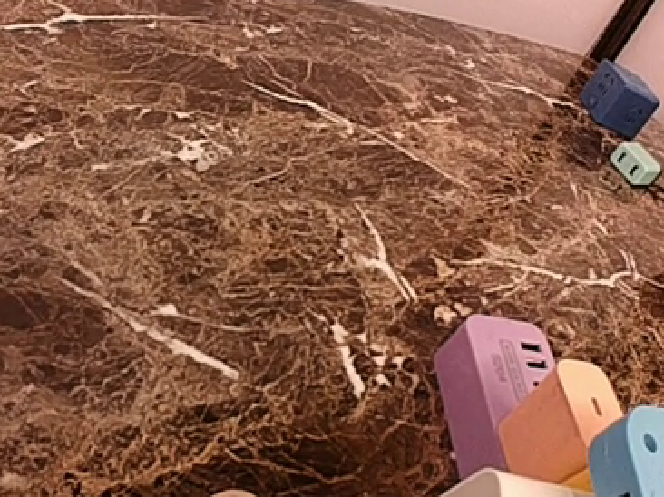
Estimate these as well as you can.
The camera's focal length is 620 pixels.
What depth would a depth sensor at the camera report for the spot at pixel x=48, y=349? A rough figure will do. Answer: In camera coordinates, the spot at pixel x=48, y=349 has a depth of 22 cm.
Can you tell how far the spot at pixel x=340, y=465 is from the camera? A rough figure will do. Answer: Measured from the camera, the spot at pixel x=340, y=465 is 24 cm away.
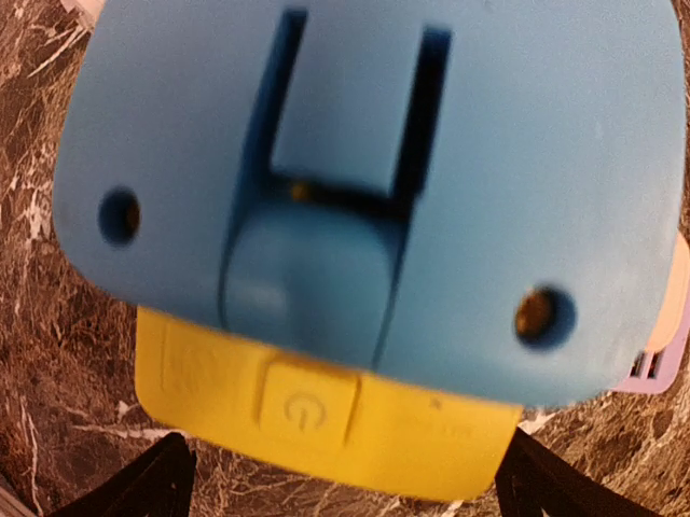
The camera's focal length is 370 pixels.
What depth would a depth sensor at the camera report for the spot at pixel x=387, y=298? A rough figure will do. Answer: In camera coordinates, the spot at pixel x=387, y=298 has a depth of 3 cm.
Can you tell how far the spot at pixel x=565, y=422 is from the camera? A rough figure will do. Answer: Measured from the camera, the spot at pixel x=565, y=422 is 13 cm away.
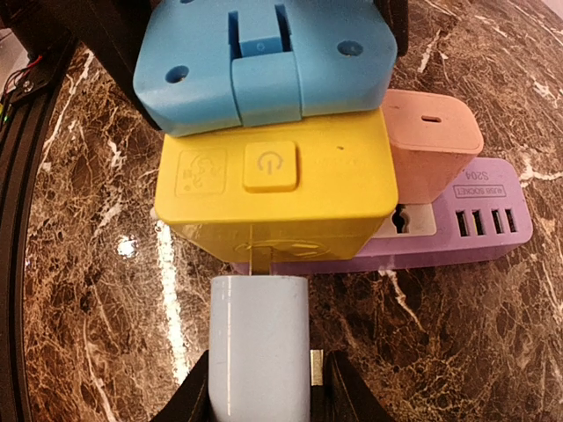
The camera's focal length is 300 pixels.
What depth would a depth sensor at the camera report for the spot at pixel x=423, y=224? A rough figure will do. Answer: In camera coordinates, the spot at pixel x=423, y=224 has a depth of 12 cm.
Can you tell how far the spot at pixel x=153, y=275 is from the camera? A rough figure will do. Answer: Measured from the camera, the spot at pixel x=153, y=275 is 15 cm away.
